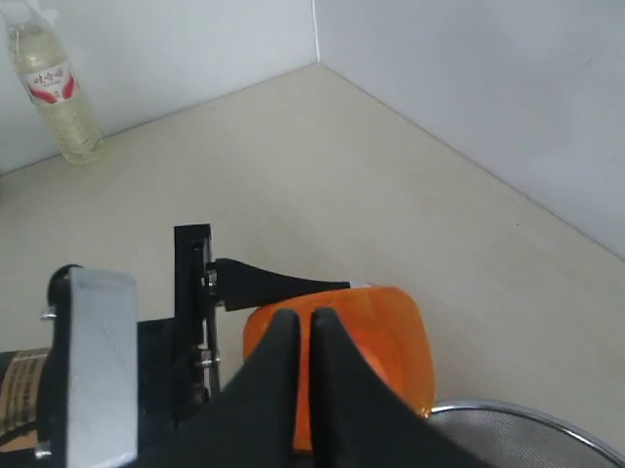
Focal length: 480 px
In this picture, how far from the camera is the spot at pixel column 565, row 319 (centimetres)?
Answer: Approx. 44.2cm
Need the farther of the spot at pixel column 539, row 335 and the spot at pixel column 239, row 94 from the camera.
Answer: The spot at pixel column 239, row 94
Check whether the distance from the camera to the spot at pixel column 495, row 138 exceeds 28cm. Reply YES or NO.
Answer: YES
Tell me the distance from the viewpoint to the spot at pixel column 523, row 426. (Unit: centimetres)
Answer: Approx. 30.2cm
